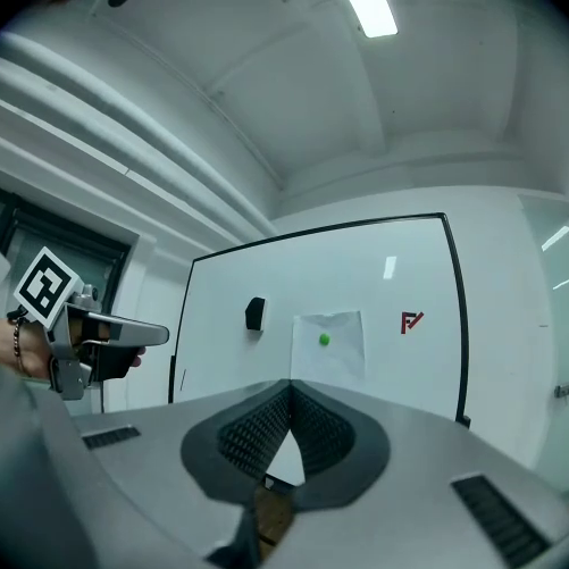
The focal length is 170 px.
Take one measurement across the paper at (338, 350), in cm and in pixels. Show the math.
Physical size ≈ 21.3 cm
Edge pixels: (292, 350), (364, 350)
Size in pixels = 364 − 292 = 72 px
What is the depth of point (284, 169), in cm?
200.6
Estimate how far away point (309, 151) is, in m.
1.75
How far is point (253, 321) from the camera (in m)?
0.58
